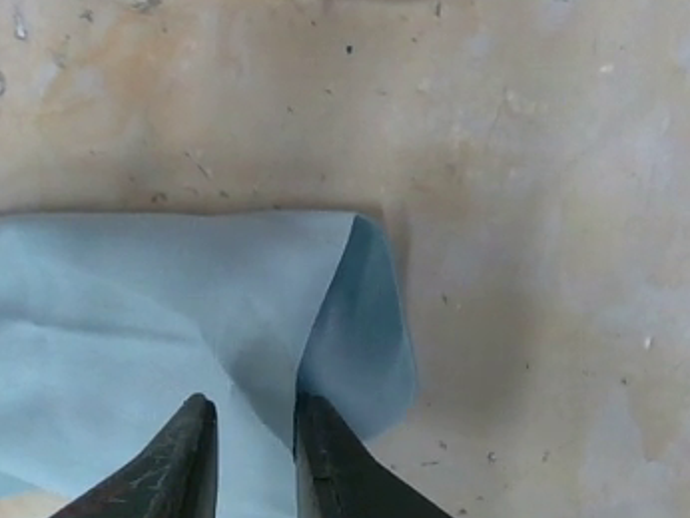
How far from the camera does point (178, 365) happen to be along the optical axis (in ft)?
0.53

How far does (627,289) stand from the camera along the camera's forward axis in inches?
5.35

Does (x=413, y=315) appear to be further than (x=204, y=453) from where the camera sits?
Yes

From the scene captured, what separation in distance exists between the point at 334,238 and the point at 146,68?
51 mm

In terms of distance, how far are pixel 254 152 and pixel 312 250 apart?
2.2 cm

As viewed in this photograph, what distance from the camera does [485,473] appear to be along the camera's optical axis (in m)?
0.15

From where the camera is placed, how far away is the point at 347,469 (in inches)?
4.05

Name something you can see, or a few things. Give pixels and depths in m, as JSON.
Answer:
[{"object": "cloth", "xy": [62, 337], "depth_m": 0.169}]

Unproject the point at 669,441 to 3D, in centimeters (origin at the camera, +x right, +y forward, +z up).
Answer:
(5.6, 13.8, -3.2)

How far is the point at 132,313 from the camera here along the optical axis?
162 mm

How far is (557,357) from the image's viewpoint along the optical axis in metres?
0.14

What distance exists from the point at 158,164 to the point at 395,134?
0.160 ft

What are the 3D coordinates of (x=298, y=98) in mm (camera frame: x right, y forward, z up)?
(-9, 147, 30)

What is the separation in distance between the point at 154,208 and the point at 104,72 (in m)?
0.03

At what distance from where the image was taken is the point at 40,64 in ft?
0.53

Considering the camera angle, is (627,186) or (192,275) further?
(192,275)

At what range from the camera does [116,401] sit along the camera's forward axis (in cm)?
16.8
